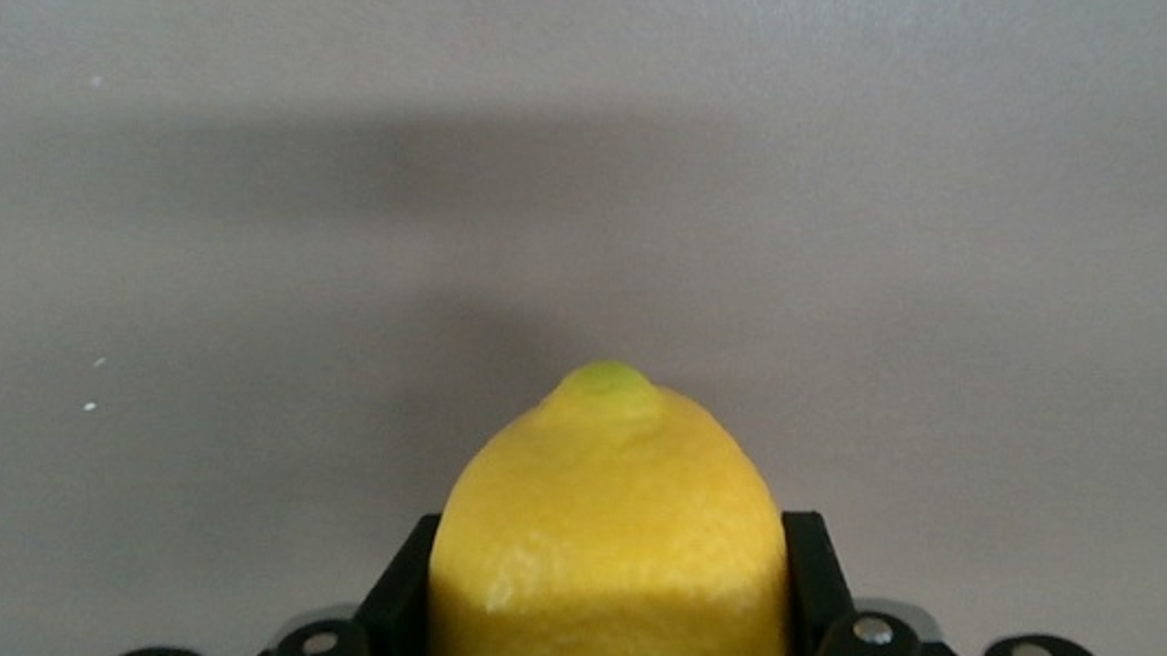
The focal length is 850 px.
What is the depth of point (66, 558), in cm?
26.6
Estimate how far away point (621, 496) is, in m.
0.133
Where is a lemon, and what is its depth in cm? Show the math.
Position in the image: (610, 571)
Endpoints: (431, 562), (784, 562)
Apparent size = 784 - 431 = 353 px
Real size ≈ 5.6 cm
Depth = focal length × real size / apparent size = 850 × 5.6 / 353 = 13.5 cm
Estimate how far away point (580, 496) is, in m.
0.132
